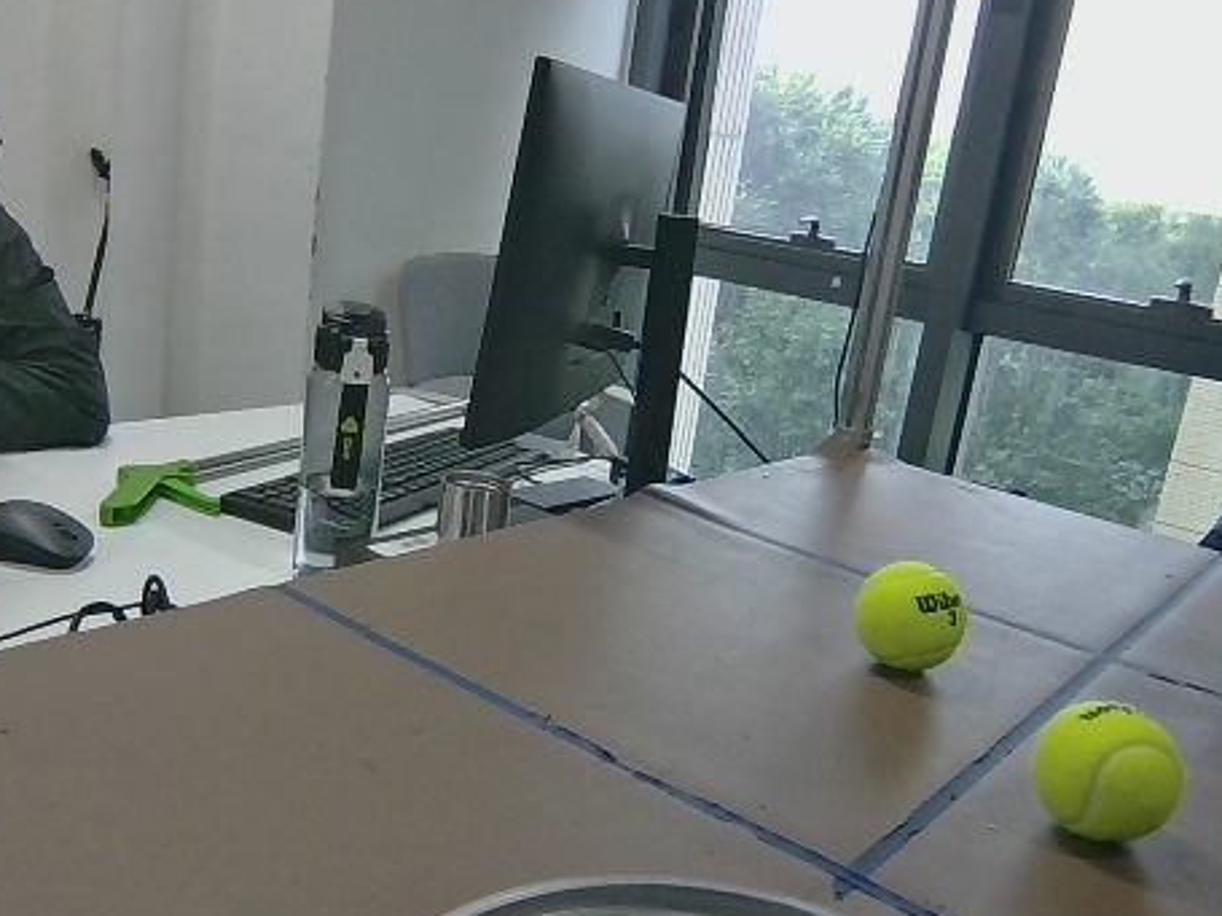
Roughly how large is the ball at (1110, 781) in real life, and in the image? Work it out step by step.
Real size ~ 6.5 cm
Endpoints: (1110, 702), (1110, 842)
Size in the image = 842 - 702 = 140 px
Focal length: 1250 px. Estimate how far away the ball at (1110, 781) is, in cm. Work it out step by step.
Distance from the camera = focal length * real size / size in the image = 1250 * 6.5 / 140 = 58.0 cm
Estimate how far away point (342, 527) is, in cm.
103.9
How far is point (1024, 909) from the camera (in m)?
0.541
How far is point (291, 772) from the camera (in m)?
0.567
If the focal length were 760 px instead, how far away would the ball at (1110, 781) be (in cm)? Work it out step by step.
Distance from the camera = focal length * real size / size in the image = 760 * 6.5 / 140 = 35.3 cm
